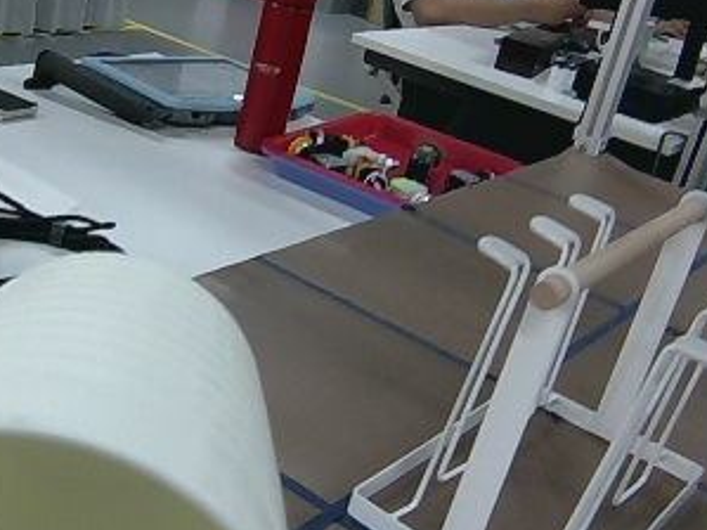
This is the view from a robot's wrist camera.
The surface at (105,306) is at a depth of 16.5 centimeters.
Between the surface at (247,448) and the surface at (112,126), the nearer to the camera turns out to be the surface at (247,448).
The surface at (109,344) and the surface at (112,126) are 125.1 centimeters apart.
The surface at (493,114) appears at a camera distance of 215.5 centimeters.
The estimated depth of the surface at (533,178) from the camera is 132.5 centimeters.
